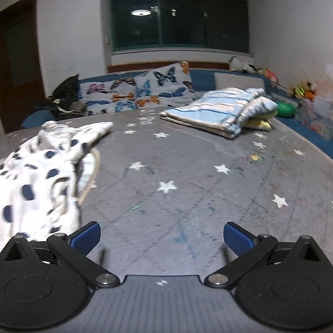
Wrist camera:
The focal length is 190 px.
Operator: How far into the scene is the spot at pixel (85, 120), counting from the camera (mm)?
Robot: Around 502 mm
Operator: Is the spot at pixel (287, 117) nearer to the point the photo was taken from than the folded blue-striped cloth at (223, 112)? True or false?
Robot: False
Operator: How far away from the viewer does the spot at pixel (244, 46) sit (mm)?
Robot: Around 2368 mm
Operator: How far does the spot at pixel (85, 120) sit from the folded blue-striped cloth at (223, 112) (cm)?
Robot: Around 37.7 cm
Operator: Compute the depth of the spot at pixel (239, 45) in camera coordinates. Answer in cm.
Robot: Around 236.4 cm
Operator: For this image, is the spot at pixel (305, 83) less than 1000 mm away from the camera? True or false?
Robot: False
